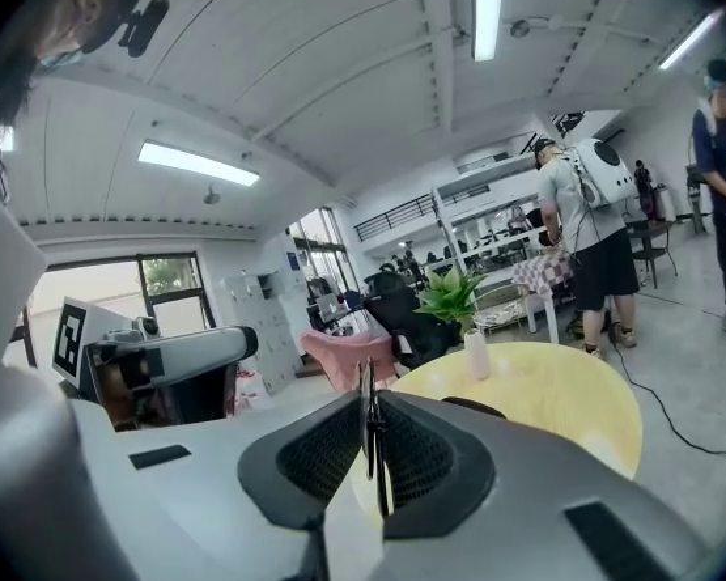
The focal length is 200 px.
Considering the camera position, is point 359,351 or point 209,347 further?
point 359,351

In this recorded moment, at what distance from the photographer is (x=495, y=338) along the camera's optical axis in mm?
1870

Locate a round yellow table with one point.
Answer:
(578, 399)

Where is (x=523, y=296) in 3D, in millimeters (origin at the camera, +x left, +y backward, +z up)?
(-1582, -1616, -53)

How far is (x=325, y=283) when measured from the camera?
16.450 feet

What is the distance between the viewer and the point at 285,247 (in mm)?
4473

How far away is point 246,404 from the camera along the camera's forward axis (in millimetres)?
2223

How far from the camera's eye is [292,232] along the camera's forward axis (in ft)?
16.235

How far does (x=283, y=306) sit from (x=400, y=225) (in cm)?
440.9

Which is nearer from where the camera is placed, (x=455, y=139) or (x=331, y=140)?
(x=331, y=140)

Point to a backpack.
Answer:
(607,173)

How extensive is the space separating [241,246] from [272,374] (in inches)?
93.07

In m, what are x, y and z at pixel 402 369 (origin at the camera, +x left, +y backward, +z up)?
(-0.376, -1.803, -0.764)

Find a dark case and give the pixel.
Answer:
(474,408)

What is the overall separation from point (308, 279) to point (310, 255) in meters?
0.787

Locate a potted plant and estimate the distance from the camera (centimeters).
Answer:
(454, 302), 40.4 centimeters

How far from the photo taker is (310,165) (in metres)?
2.418

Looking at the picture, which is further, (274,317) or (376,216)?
(376,216)

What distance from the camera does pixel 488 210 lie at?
77.81 inches

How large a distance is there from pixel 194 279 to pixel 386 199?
5.794m

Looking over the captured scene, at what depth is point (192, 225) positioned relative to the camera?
2440 millimetres
